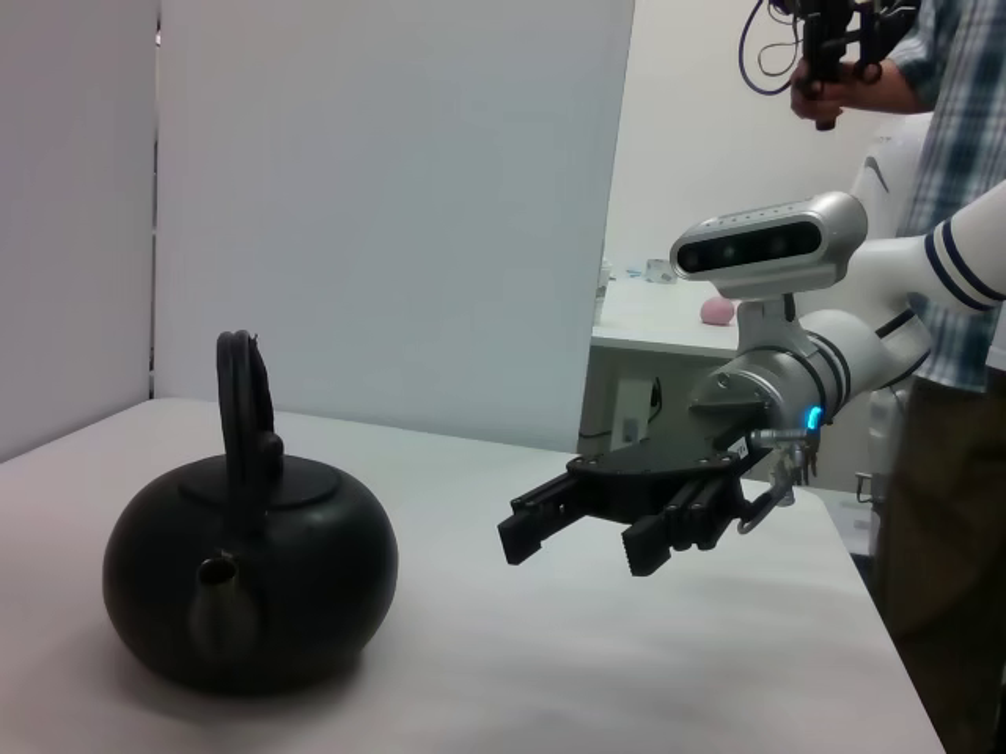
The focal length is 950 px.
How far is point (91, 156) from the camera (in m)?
0.743
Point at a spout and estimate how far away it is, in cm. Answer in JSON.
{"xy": [222, 613], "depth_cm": 35.5}
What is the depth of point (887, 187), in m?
1.894
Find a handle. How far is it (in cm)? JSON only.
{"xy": [253, 448], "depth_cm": 40.8}
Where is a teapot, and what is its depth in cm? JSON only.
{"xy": [299, 605], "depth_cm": 40.2}
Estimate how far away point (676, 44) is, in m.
2.399
